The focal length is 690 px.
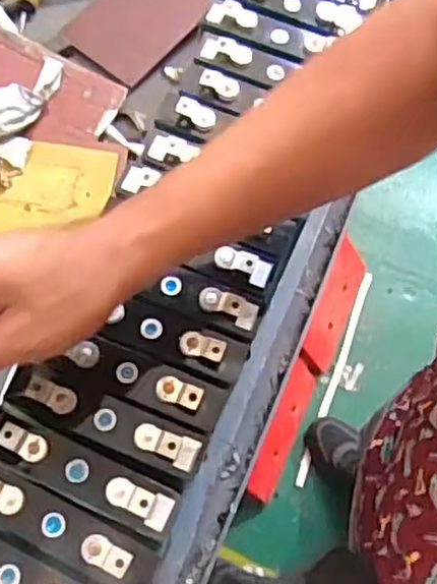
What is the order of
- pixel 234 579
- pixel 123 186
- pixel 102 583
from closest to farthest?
pixel 102 583 → pixel 123 186 → pixel 234 579

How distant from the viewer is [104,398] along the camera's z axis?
455 millimetres

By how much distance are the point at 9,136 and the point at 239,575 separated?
90.1 cm

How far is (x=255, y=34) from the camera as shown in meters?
0.57

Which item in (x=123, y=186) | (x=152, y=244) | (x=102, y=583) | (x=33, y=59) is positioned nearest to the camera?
(x=152, y=244)

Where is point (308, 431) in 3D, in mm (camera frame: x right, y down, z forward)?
(185, 286, 1446)

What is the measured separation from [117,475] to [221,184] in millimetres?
199

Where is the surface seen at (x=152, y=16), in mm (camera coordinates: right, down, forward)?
(-89, -373, 919)

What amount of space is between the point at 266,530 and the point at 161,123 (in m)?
1.03

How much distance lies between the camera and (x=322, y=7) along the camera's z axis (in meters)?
0.59

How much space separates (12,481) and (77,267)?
0.514 feet

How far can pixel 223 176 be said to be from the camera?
367 millimetres

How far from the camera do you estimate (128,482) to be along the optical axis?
1.419ft

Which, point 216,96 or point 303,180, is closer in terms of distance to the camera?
point 303,180

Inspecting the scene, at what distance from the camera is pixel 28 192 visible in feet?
2.57

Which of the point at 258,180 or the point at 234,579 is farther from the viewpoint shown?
the point at 234,579

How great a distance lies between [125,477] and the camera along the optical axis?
1.425 feet

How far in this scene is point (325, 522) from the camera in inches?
55.22

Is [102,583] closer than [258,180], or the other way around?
[258,180]

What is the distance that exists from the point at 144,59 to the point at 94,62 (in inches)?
2.71

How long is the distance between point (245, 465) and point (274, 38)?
1.407 feet

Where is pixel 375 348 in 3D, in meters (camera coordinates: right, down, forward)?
(0.352, 0.125, 1.571)

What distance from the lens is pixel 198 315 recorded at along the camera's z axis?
0.48 metres
